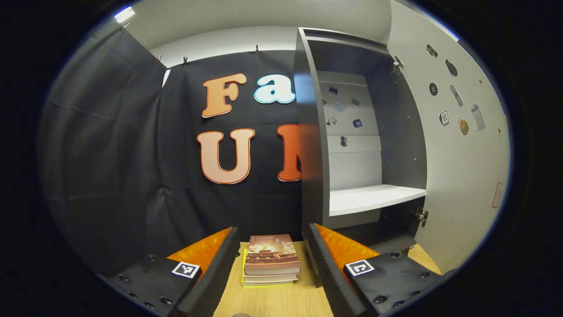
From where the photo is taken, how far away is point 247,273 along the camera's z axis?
368 millimetres

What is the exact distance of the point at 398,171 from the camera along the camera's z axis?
0.504m

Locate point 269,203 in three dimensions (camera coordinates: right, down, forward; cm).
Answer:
(-5.9, 25.5, 76.8)

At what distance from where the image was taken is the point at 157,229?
0.575m

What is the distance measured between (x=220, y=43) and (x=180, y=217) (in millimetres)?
1485

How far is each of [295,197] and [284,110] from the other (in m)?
0.496

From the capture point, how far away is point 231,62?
830mm

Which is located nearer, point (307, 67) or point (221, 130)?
point (307, 67)

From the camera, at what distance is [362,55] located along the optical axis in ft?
1.501

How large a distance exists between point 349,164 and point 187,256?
65.2cm

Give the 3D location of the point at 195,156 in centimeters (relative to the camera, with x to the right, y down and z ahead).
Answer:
(-46.4, -1.1, 76.9)

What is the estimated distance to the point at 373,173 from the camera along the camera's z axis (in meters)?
0.619

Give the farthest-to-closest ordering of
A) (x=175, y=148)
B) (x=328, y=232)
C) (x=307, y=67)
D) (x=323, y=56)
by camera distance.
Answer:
(x=175, y=148) > (x=323, y=56) > (x=307, y=67) > (x=328, y=232)

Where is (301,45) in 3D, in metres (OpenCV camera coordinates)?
(0.075, -0.426, 0.399)

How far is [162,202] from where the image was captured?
66.7cm

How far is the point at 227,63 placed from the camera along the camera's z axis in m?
0.828

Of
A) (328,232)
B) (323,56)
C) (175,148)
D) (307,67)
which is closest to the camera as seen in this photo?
(328,232)

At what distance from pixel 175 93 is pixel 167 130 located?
0.944 feet

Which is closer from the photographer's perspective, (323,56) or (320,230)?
(320,230)

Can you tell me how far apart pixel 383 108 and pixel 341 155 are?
0.315m

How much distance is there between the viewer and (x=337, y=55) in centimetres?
48.8

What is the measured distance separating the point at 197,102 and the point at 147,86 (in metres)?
0.393

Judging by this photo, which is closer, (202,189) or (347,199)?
(347,199)
